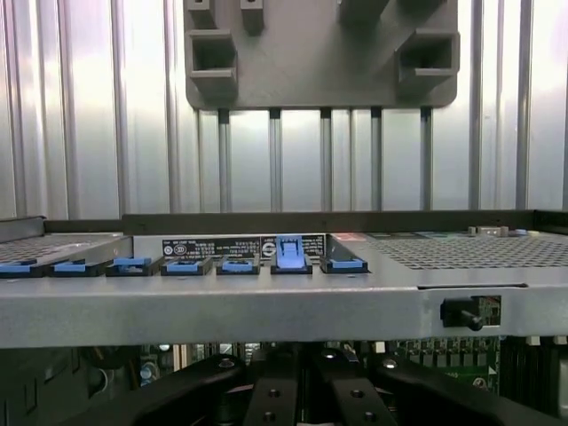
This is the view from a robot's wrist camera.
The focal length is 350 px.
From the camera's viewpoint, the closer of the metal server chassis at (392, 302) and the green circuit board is the metal server chassis.
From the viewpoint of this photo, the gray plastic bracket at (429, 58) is 248 millimeters away.
